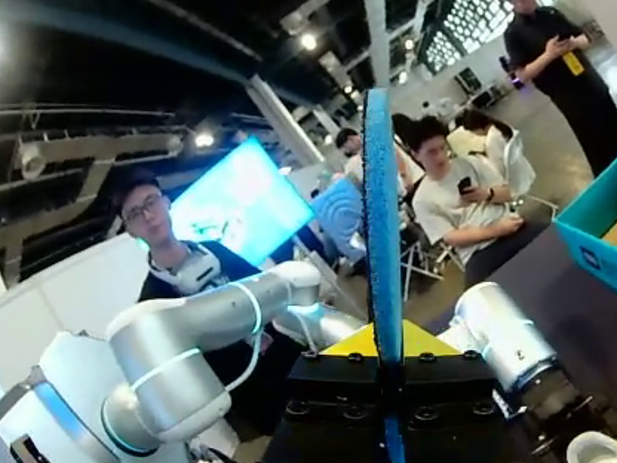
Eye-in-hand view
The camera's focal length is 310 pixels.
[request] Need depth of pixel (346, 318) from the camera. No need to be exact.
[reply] Maybe 64cm.
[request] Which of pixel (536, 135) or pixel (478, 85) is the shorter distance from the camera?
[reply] Pixel (536, 135) is closer to the camera.
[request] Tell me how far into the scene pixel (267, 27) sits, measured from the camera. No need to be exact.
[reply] Somewhere near 482cm.
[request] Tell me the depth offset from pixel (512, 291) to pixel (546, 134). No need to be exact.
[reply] It's 253cm deeper.
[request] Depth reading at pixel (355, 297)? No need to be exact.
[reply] That's 397cm.
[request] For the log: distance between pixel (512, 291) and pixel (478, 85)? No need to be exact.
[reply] The distance is about 667cm.
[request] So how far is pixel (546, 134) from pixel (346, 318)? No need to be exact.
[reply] The distance is about 430cm.
